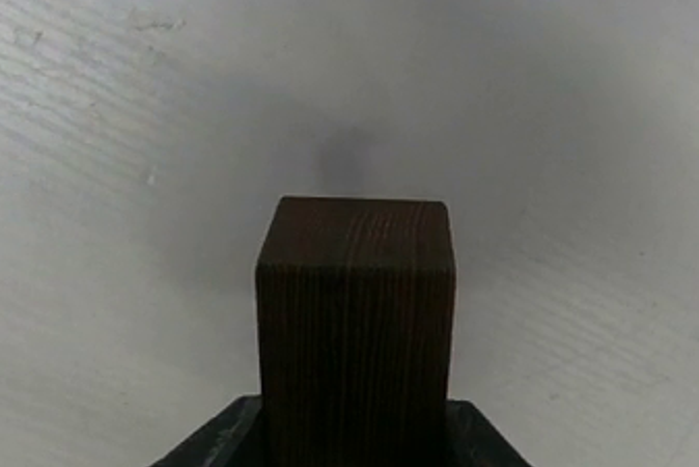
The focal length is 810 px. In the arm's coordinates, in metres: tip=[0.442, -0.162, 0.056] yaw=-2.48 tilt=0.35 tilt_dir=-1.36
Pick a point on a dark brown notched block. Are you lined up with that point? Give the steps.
Dark brown notched block: pixel (355, 272)
Spot straight below the gripper: (356, 414)
Gap right in the picture ≈ -0.002 m
Gap up in the picture ≈ 0.037 m
Picture right, in the arm's axes = (cos(yaw), sin(yaw)) = (cos(-2.48), sin(-2.48)) = (-0.789, -0.614)
Picture up, in the arm's axes = (-sin(yaw), cos(yaw)) = (0.614, -0.789)
Move = gap right × picture right + gap up × picture up = -0.002 × (-0.789, -0.614) + 0.037 × (0.614, -0.789) = (0.024, -0.028) m
New position = tip + move = (0.442, -0.162) + (0.024, -0.028) = (0.466, -0.190) m
Length of the move = √(0.024² + (-0.028)²) = 0.037 m
Lined up (within 0.02 m)? 0.037 ≥ 0.02, so no
